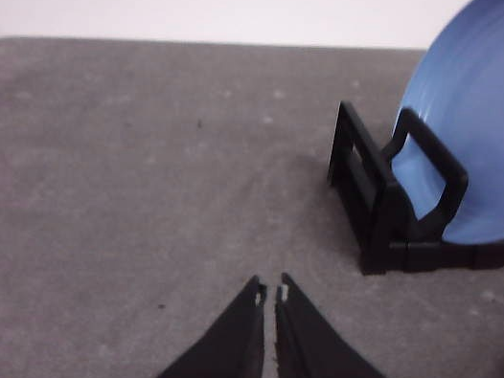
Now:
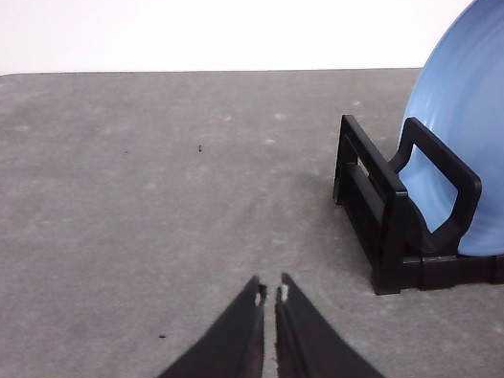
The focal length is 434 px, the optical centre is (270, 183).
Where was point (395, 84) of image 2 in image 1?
[395, 66]
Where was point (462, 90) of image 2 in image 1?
[458, 81]
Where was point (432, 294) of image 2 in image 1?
[415, 276]
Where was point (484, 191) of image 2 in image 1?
[470, 184]
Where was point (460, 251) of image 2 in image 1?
[444, 238]
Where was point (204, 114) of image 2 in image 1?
[204, 88]
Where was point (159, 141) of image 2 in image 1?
[159, 114]
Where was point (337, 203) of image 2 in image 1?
[331, 185]
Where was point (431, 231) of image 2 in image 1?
[418, 218]
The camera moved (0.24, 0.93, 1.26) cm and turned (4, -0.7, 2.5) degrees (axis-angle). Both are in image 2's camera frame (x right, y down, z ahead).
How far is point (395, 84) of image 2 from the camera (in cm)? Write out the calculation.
In image 1: (395, 66)
Lens distortion: small
Corrected for the turn = (395, 66) rotated by (-4, 0.7, -2.5) degrees = (394, 92)
Disparity in y = 92 - 84 = 8 px, too small to triangulate
Depth by eye ≈ 65.0 cm
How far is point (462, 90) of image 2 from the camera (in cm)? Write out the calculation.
In image 1: (458, 81)
Lens distortion: small
Corrected for the turn = (458, 81) rotated by (-4, 0.7, -2.5) degrees = (458, 104)
Disparity in y = 104 - 90 = 14 px
Pixels from centre = 104 - 183 = -79 px
Depth = (focal length × move down - pixels from centre × move ahead) / disparity = (434 × 0.93 - (-79) × 1.26) / 14 = (403.62 - (-99.54)) / 14 = 503.16 / 14 = 35.9 cm
